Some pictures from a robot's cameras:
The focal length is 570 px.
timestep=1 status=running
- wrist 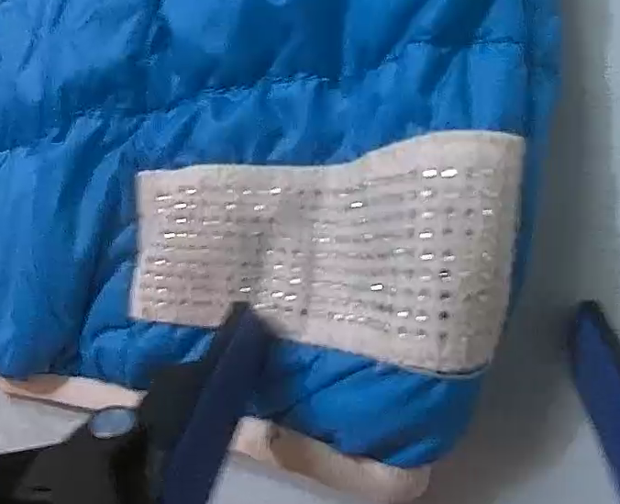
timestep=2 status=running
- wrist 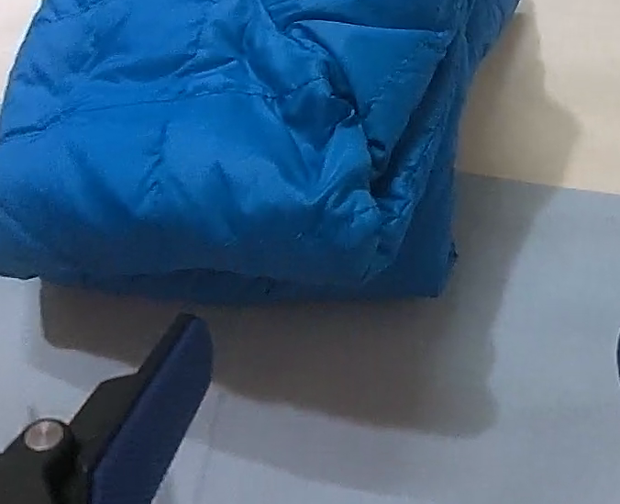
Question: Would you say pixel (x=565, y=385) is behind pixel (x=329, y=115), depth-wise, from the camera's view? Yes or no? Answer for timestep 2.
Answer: Yes

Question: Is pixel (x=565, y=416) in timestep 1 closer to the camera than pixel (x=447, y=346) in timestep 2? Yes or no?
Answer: Yes

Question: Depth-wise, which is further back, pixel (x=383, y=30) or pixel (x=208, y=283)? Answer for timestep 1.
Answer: Pixel (x=208, y=283)

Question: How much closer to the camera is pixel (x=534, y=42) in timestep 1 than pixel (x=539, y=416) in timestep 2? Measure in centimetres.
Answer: 13.1 cm

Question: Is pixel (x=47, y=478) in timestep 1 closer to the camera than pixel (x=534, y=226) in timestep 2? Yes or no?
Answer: Yes

